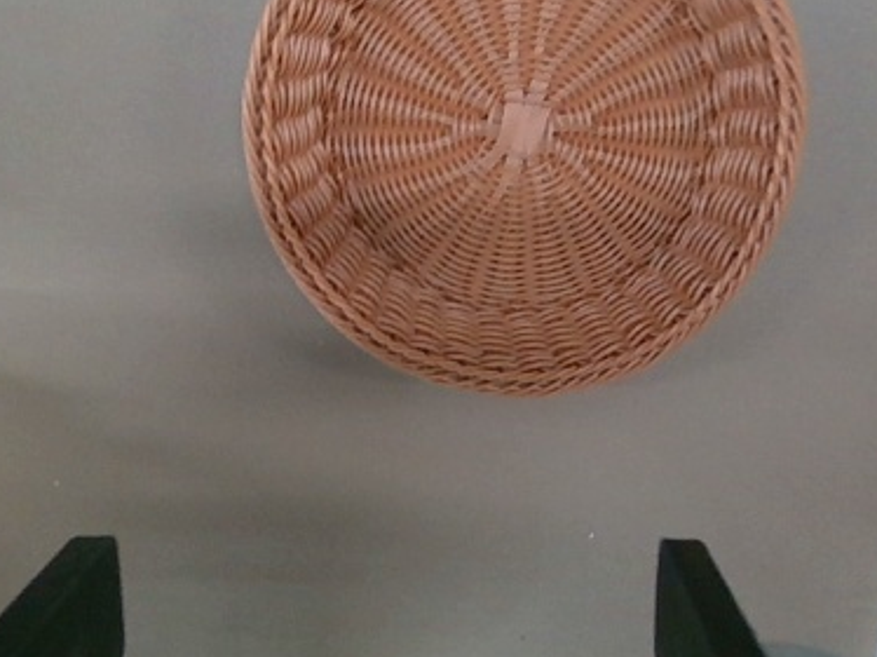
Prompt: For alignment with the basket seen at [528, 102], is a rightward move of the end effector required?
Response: yes

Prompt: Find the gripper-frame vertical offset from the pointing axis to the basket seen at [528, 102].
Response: up: 0.082 m

